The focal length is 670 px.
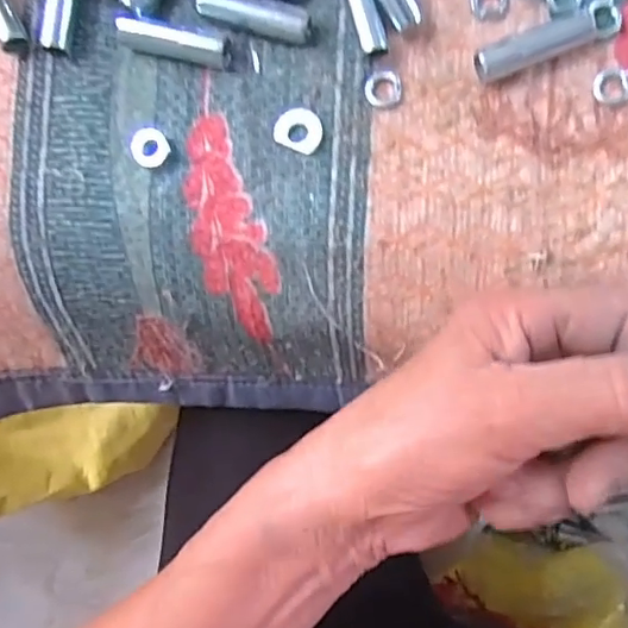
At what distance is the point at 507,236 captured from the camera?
24.5 centimetres

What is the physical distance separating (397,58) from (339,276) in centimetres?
8.6

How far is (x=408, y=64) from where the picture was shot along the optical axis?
0.840 feet

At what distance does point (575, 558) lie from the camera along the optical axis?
0.57m

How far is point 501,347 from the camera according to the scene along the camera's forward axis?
0.689ft

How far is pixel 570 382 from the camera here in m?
0.19

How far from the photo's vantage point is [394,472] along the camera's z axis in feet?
0.65

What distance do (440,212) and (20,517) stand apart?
706 mm

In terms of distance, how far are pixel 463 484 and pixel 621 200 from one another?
0.403ft

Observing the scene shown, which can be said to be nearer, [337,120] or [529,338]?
[529,338]

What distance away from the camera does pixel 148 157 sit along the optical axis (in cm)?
25.9

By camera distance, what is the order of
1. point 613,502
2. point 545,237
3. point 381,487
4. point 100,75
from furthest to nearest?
point 613,502
point 100,75
point 545,237
point 381,487

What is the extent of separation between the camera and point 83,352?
30.7cm

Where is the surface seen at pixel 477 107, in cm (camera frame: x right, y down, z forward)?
(6.2, -7.8, 25.2)

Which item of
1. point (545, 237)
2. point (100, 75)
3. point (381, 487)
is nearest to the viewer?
point (381, 487)

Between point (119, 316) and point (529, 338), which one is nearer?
point (529, 338)

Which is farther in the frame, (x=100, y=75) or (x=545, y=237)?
(x=100, y=75)

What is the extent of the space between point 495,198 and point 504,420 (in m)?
0.09

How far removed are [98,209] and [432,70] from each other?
0.14 m

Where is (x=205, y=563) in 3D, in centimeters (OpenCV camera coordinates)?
(-3.6, 8.3, 22.3)

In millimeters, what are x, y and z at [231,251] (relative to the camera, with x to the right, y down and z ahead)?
(-32, -24, 262)

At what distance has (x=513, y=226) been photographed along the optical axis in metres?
0.24

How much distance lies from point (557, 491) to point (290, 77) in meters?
0.18
